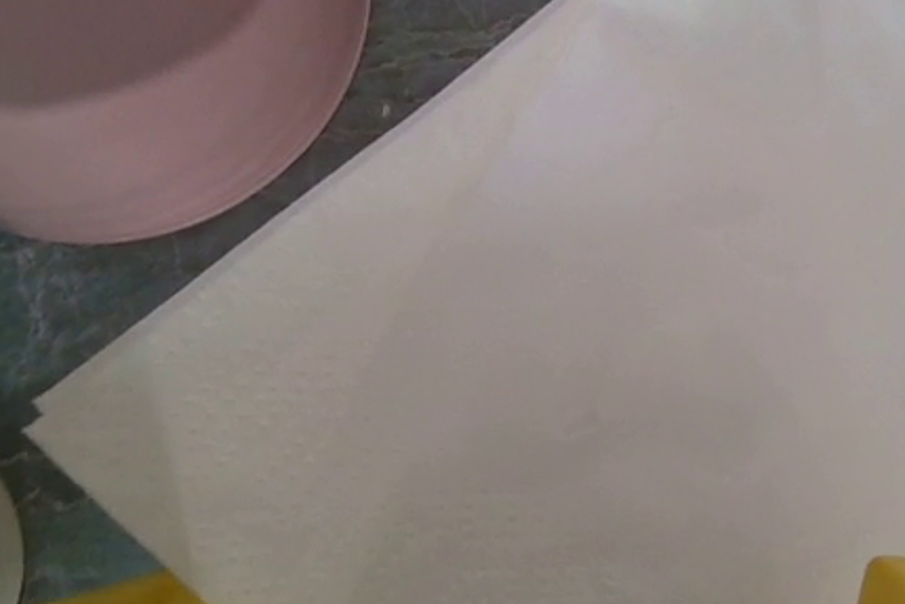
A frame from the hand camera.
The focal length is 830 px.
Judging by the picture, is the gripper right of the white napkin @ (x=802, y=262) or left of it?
Left.

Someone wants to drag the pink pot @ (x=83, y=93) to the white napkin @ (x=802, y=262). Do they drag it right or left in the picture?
Right.

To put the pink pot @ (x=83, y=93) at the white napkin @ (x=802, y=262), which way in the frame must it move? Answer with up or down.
Down.

